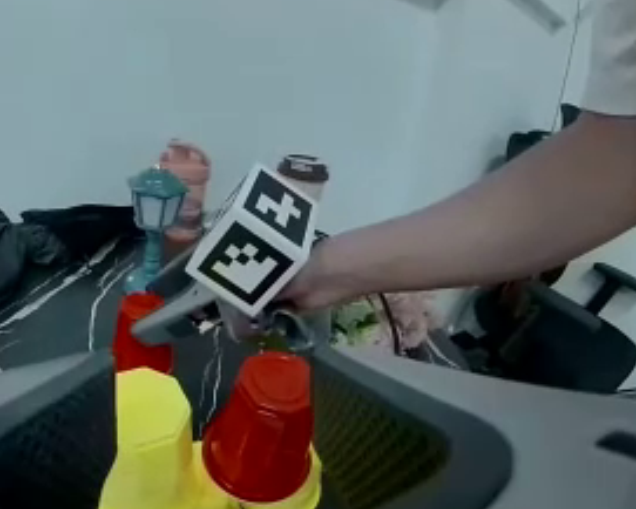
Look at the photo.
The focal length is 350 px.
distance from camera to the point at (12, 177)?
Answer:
52 centimeters
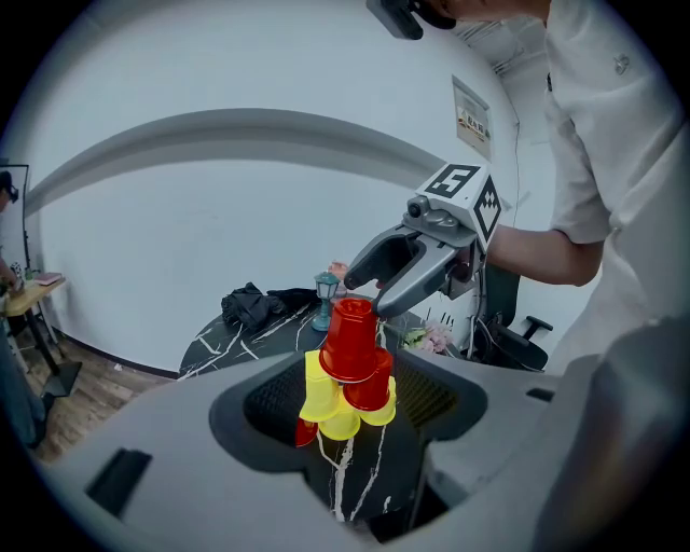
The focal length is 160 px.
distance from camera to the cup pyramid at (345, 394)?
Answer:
21 centimeters
